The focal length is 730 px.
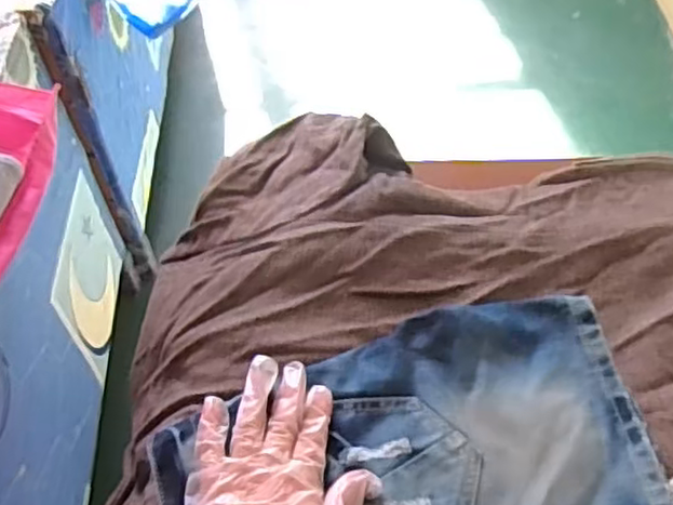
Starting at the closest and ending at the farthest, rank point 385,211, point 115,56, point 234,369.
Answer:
1. point 234,369
2. point 385,211
3. point 115,56

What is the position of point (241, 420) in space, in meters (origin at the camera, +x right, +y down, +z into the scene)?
(-0.071, 0.125, 0.534)

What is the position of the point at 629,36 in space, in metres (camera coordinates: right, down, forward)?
(0.622, -0.455, 1.607)

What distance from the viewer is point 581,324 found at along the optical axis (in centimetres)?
61.0

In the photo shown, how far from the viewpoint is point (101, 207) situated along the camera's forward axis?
1.061 metres

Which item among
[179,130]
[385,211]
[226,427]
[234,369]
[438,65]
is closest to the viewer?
[226,427]

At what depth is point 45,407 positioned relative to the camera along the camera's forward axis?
784mm

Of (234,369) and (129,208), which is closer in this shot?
(234,369)

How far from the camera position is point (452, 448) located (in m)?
0.541

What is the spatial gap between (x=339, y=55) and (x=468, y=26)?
30.8 centimetres

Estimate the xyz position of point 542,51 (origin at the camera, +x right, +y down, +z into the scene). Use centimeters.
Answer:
(44.6, -43.1, 163.2)

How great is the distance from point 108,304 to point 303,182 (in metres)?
0.454

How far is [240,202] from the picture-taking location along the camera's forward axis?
2.375ft

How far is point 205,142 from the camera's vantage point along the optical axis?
145.0 centimetres

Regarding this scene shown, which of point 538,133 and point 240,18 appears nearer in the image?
point 538,133

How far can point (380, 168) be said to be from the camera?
77.4 cm

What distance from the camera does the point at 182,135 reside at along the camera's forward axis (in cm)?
143.9

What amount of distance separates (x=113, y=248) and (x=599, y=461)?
31.07 inches

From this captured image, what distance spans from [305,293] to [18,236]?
10.26 inches

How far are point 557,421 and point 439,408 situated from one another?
0.091 m

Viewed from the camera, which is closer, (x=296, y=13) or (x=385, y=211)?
(x=385, y=211)

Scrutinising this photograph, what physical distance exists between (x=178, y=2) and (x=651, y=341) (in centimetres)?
77.9

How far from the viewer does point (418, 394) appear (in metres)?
0.583
